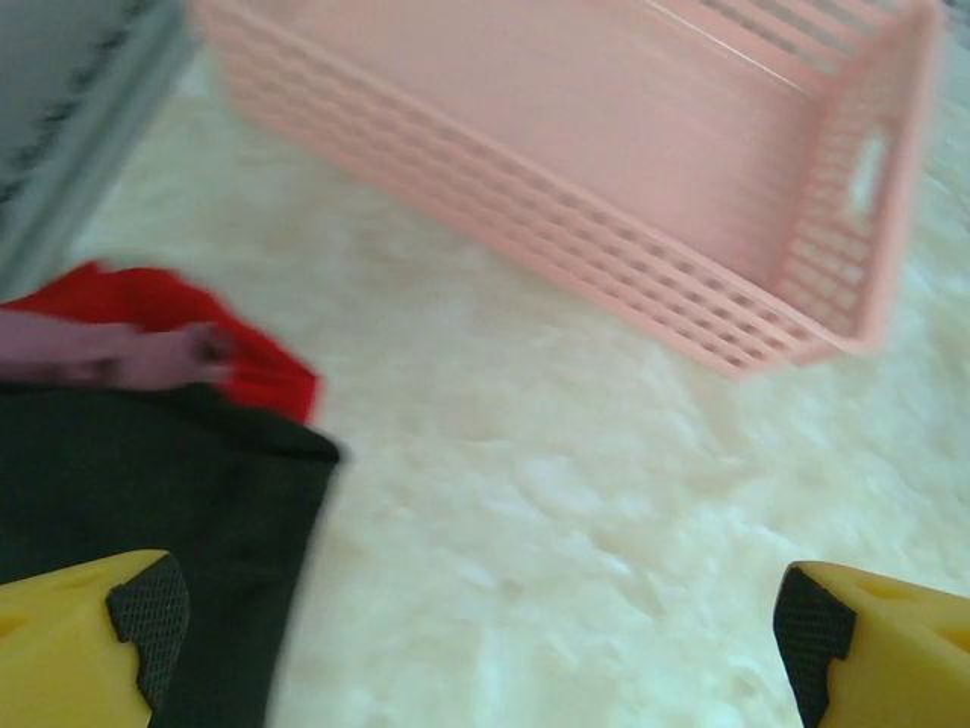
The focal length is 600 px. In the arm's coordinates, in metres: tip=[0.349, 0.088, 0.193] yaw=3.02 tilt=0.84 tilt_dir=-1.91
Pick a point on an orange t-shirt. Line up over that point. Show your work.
Orange t-shirt: pixel (228, 326)
Spot straight below the gripper: (379, 589)
Offset right in the picture ≈ -0.076 m
Offset up in the picture ≈ 0.111 m
Picture right, in the arm's axes = (cos(yaw), sin(yaw)) = (cos(3.02), sin(3.02)) = (-0.993, 0.121)
Picture up, in the arm's axes = (-sin(yaw), cos(yaw)) = (-0.121, -0.993)
Move = offset right * picture right + offset up * picture up = -0.076 * (-0.993, 0.121) + 0.111 * (-0.121, -0.993) = (0.062, -0.119) m
Target = tip + move = (0.349, 0.088) + (0.062, -0.119) = (0.411, -0.031) m
Distance to move = sqrt(0.062^2 + (-0.119)^2) = 0.134 m
Lined up already (within 0.02 m)? 0.134 >= 0.02, so no
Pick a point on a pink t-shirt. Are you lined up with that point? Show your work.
Pink t-shirt: pixel (106, 357)
Spot straight below the gripper: (379, 589)
Offset right in the picture ≈ -0.098 m
Offset up in the picture ≈ 0.069 m
Picture right, in the arm's axes = (cos(yaw), sin(yaw)) = (cos(3.02), sin(3.02)) = (-0.993, 0.121)
Picture up, in the arm's axes = (-sin(yaw), cos(yaw)) = (-0.121, -0.993)
Move = offset right * picture right + offset up * picture up = -0.098 * (-0.993, 0.121) + 0.069 * (-0.121, -0.993) = (0.089, -0.080) m
Target = tip + move = (0.349, 0.088) + (0.089, -0.080) = (0.438, 0.008) m
Distance to move = sqrt(0.089^2 + (-0.080)^2) = 0.120 m
Lined up (within 0.02 m)? 0.120 >= 0.02, so no
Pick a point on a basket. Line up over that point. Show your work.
Basket: pixel (607, 228)
Spot straight below the gripper: (379, 589)
Offset right in the picture ≈ 0.083 m
Offset up in the picture ≈ 0.148 m
Picture right, in the arm's axes = (cos(yaw), sin(yaw)) = (cos(3.02), sin(3.02)) = (-0.993, 0.121)
Picture up, in the arm's axes = (-sin(yaw), cos(yaw)) = (-0.121, -0.993)
Move = offset right * picture right + offset up * picture up = 0.083 * (-0.993, 0.121) + 0.148 * (-0.121, -0.993) = (-0.100, -0.137) m
Target = tip + move = (0.349, 0.088) + (-0.100, -0.137) = (0.249, -0.049) m
Distance to move = sqrt((-0.100)^2 + (-0.137)^2) = 0.170 m
Lined up already (within 0.02 m)? 0.170 >= 0.02, so no
